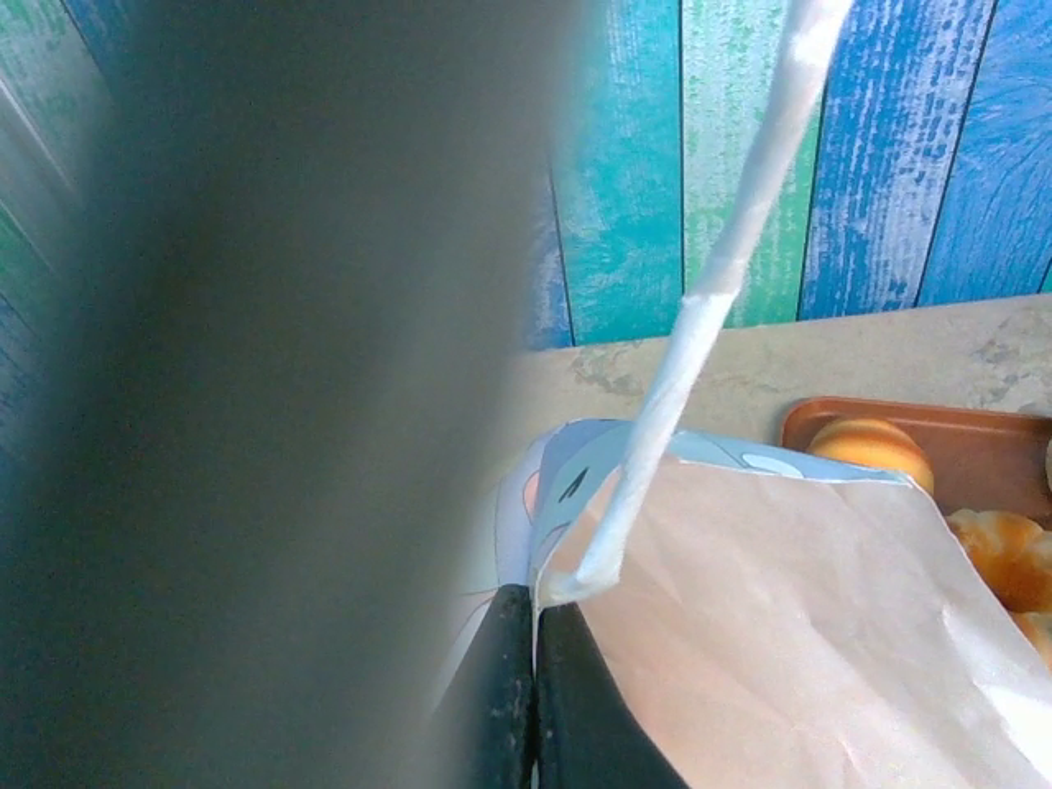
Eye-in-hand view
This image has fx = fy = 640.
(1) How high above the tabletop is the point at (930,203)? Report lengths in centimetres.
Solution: roughly 8.0 centimetres
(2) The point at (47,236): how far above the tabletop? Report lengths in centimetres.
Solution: roughly 17.0 centimetres
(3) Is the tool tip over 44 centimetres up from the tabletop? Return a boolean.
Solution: false
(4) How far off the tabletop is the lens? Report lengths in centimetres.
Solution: roughly 33.8 centimetres
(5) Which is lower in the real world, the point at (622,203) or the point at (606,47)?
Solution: the point at (622,203)
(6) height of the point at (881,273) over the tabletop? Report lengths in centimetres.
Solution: roughly 2.4 centimetres
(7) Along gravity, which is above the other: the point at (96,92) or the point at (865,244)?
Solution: the point at (96,92)
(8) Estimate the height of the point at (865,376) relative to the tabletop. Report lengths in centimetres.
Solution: roughly 0.0 centimetres
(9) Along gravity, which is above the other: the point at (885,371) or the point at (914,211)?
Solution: the point at (914,211)
